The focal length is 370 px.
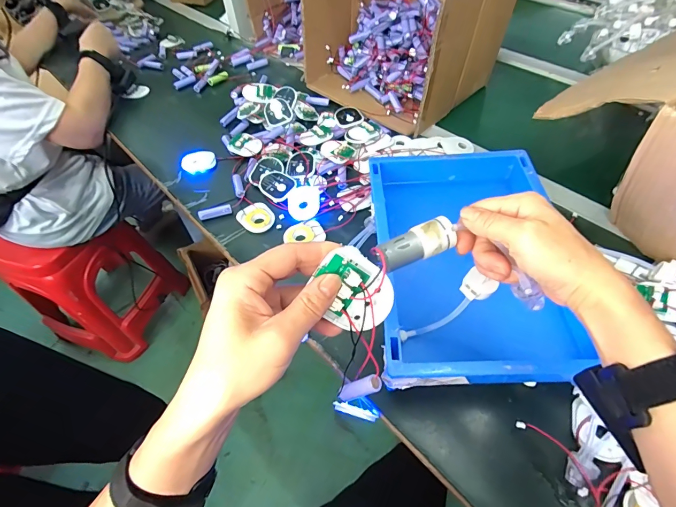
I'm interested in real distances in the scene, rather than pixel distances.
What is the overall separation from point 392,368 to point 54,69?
127.5 cm

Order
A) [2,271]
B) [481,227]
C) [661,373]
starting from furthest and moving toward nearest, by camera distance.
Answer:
[2,271], [481,227], [661,373]

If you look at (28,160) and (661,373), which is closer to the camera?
(661,373)

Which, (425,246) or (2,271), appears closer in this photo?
(425,246)

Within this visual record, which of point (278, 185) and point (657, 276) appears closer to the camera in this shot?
point (657, 276)

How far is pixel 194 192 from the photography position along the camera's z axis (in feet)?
2.035

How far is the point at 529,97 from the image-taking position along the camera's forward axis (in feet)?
2.810

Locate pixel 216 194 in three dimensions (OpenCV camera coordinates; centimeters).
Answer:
(-20.5, -10.0, 62.6)

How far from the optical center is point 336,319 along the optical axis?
253mm

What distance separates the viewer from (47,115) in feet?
2.279

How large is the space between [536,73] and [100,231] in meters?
1.185

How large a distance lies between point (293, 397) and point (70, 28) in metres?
1.317

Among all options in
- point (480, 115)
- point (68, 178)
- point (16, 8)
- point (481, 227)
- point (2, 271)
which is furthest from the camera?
point (16, 8)

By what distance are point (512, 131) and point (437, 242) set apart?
2.234ft

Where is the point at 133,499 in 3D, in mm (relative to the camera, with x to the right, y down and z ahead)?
(-126, 151, 228)

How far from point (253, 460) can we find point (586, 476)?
3.283ft

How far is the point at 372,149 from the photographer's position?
25.71 inches

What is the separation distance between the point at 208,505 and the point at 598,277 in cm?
118.6

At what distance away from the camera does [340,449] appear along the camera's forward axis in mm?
1056

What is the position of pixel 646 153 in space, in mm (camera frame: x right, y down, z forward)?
(356, -115, 428)

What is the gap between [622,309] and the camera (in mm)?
226

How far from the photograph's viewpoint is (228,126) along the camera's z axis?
2.431 ft

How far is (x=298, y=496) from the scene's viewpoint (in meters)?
1.017
